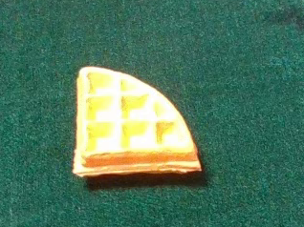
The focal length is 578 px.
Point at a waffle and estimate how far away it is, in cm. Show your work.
Position in the image: (133, 125)
Edge pixels: (76, 122), (184, 122)
Apparent size = 184 - 76 = 108 px
True size ~ 7.6 cm
Depth = focal length * true size / apparent size = 578 * 7.6 / 108 = 40.7 cm
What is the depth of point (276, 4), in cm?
50.2
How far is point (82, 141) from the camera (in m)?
0.391
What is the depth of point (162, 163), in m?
0.391
